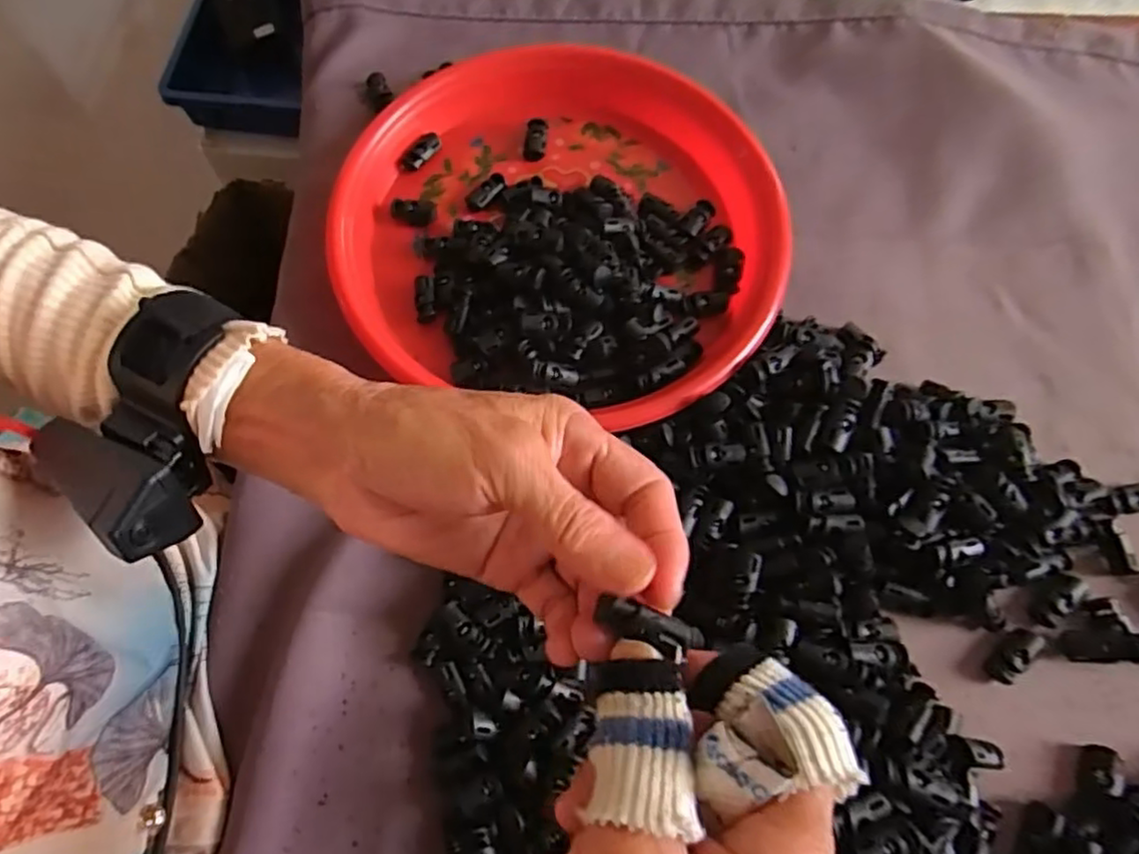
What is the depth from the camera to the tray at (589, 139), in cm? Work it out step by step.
Opposite edges: (325, 238), (792, 238)
True size across the view ≈ 27.1 cm
Apparent size = 792 - 325 = 467 px
Focal length ≈ 670 px
Distance = focal length × true size / apparent size = 670 × 27.1 / 467 = 38.9 cm
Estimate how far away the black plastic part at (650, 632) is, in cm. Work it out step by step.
Opposite edges: (595, 611), (706, 647)
True size across the view ≈ 3.4 cm
Apparent size = √((706 - 595)² + (647 - 611)²) = 117 px
Distance = focal length × true size / apparent size = 670 × 3.4 / 117 = 19.5 cm
